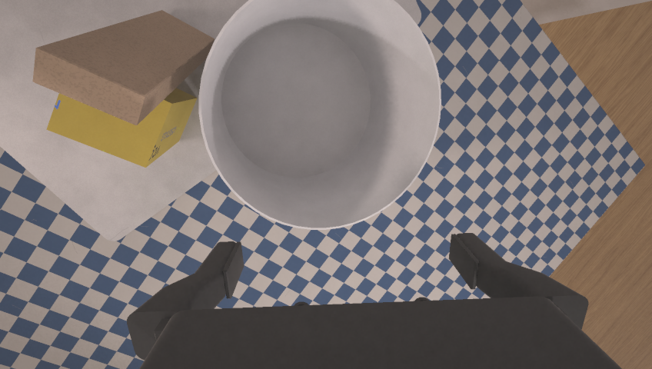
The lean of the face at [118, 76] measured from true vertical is 19 degrees.
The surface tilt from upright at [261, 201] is 1 degree.
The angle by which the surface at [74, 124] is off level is 0 degrees.
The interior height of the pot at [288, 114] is 10.9cm.
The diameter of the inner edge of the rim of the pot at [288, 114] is 13.2cm.
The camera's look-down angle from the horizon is 69 degrees.
